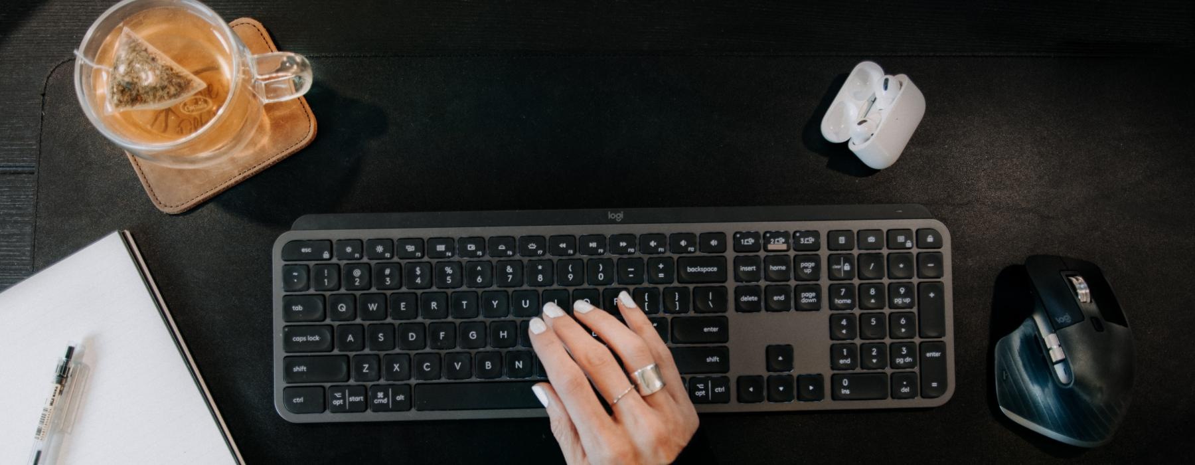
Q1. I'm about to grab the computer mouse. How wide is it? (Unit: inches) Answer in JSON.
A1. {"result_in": 3.3}

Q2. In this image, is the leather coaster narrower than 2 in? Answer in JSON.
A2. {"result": false}

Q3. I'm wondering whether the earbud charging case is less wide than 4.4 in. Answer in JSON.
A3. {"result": true}

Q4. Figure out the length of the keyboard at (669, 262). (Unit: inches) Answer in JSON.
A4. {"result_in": 16.8}

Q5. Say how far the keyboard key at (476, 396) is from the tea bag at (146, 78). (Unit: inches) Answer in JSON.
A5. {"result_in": 10.6}

